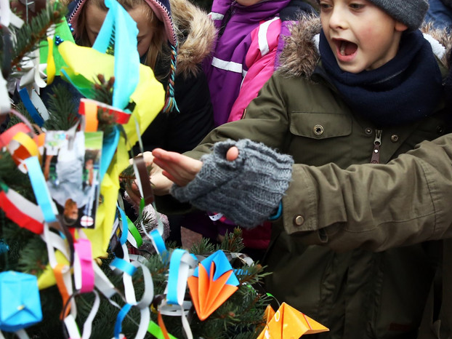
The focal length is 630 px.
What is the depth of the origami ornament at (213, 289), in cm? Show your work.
Edge pixels: (220, 249), (201, 320)
Actual size ≈ 17.1 cm
Apparent size = √((220 − 201)² + (320 − 249)²) = 73 px
Depth = focal length × actual size ÷ apparent size = 630 × 17.1 ÷ 73 = 147.6 cm
